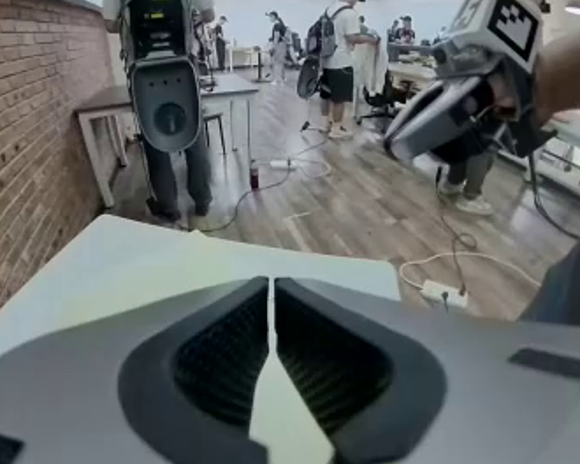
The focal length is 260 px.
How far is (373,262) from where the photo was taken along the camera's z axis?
471 millimetres

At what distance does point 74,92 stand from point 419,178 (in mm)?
2722

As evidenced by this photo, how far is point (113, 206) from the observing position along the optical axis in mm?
1744

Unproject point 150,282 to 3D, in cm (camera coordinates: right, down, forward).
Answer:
(-22.1, 9.0, 40.8)

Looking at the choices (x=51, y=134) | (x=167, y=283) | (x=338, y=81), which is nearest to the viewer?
(x=167, y=283)

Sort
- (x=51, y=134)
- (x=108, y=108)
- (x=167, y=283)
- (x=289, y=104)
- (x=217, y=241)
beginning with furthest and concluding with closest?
(x=289, y=104)
(x=108, y=108)
(x=51, y=134)
(x=217, y=241)
(x=167, y=283)

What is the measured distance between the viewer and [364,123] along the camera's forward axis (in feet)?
10.670

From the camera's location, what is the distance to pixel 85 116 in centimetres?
126.6

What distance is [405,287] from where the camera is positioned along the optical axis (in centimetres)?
136.8

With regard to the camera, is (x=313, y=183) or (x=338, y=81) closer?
(x=313, y=183)

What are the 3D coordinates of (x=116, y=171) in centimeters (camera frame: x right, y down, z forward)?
(-158.1, -47.9, 209.0)

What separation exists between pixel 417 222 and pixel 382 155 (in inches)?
41.58

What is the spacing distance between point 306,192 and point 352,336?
1.996m

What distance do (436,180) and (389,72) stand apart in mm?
1436

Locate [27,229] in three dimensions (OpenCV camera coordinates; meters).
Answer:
(-1.008, 0.064, 0.778)

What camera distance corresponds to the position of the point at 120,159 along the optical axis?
2.150 m

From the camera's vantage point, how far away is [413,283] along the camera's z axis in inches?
54.27

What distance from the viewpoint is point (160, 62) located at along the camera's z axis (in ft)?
2.928

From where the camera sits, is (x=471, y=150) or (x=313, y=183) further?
(x=313, y=183)

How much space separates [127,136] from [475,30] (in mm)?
3133

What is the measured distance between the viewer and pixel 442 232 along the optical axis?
166.8cm

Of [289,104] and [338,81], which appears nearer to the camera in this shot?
[338,81]

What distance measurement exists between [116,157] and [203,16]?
169.3cm
